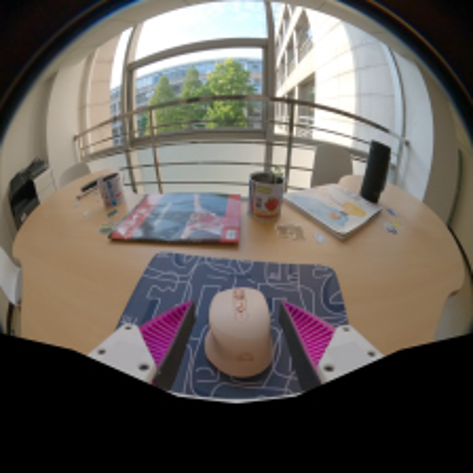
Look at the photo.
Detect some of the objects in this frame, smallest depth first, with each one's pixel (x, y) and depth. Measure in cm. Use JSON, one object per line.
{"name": "beige computer mouse", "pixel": [239, 341], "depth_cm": 14.7}
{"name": "dark blue mouse pad", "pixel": [172, 279], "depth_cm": 25.9}
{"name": "tin can", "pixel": [267, 191], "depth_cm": 35.3}
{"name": "red magazine", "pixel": [184, 216], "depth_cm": 39.6}
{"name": "white book", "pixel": [343, 212], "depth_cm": 41.3}
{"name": "tin can", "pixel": [110, 186], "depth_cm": 42.5}
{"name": "black cylindrical speaker", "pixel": [376, 167], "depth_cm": 43.7}
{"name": "white chair", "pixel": [332, 163], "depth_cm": 112.2}

